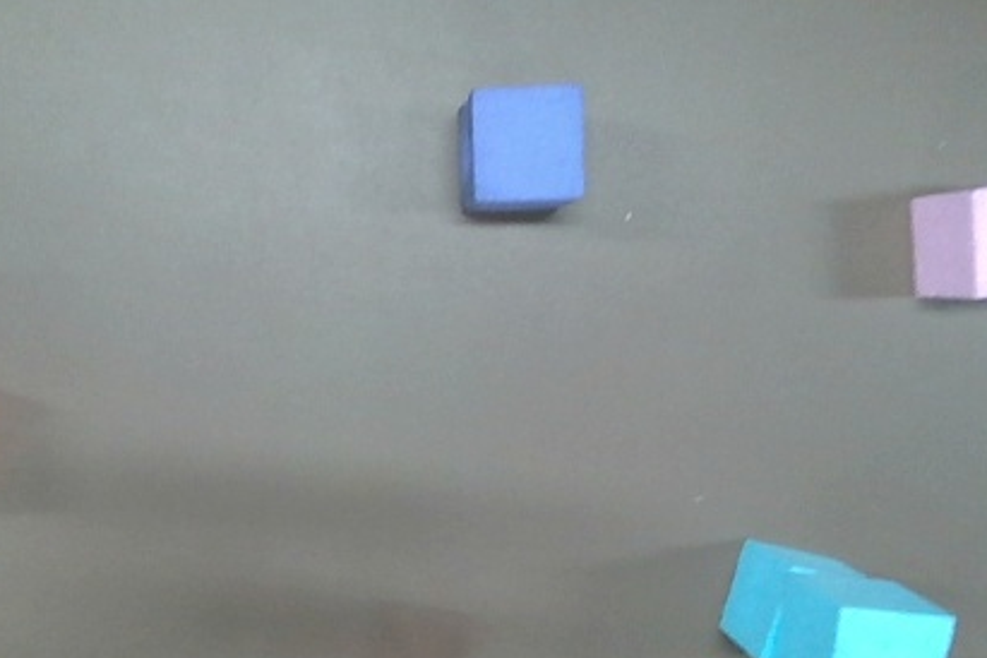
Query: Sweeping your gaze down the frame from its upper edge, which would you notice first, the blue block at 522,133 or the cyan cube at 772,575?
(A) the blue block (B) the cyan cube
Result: A
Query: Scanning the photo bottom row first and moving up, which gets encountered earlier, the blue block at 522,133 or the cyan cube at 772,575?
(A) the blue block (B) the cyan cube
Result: B
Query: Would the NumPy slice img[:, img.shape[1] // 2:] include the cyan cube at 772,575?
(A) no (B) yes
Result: B
